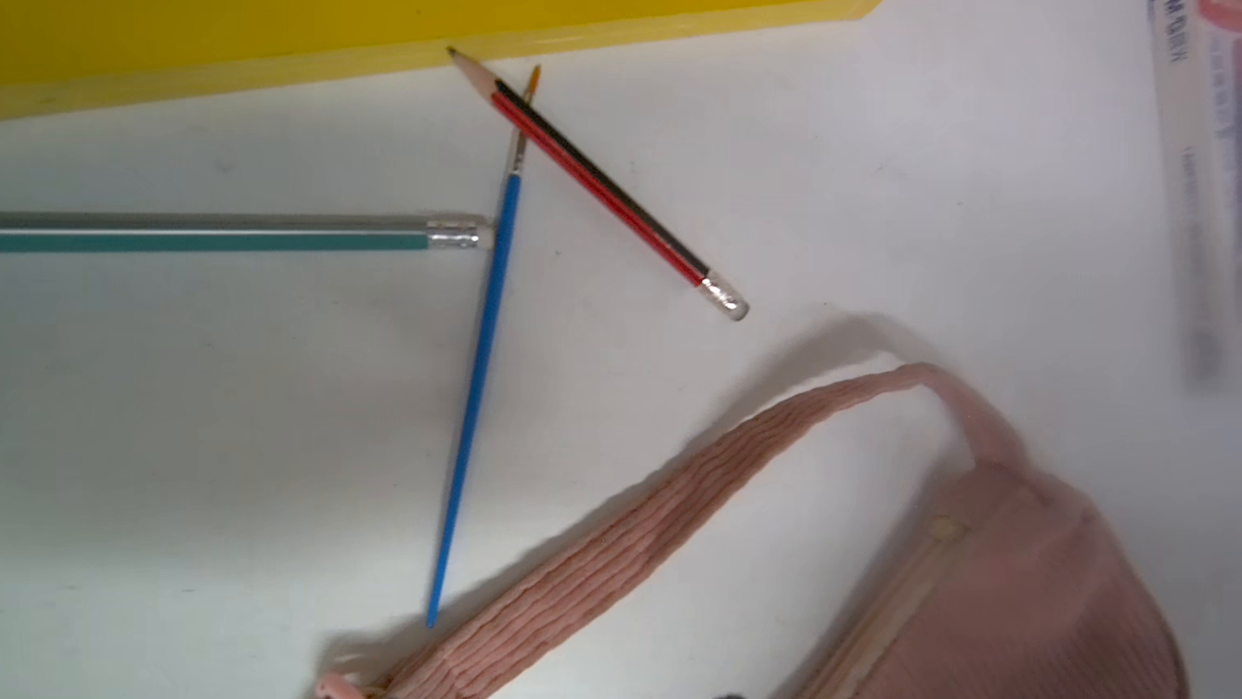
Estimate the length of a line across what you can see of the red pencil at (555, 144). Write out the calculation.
Physical size ≈ 12.1 cm
Opposite edges: (447, 47), (744, 315)
Apparent size = √((744 - 447)² + (315 - 47)²) = 400 px
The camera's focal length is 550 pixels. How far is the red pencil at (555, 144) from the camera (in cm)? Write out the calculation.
Depth = focal length · physical size / apparent size = 550 · 12.1 / 400 = 16.6 cm
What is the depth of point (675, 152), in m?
0.186
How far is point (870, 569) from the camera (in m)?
0.202
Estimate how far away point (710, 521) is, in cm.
18.4
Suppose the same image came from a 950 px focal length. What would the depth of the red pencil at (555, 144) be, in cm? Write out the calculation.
Depth = focal length · physical size / apparent size = 950 · 12.1 / 400 = 28.7 cm
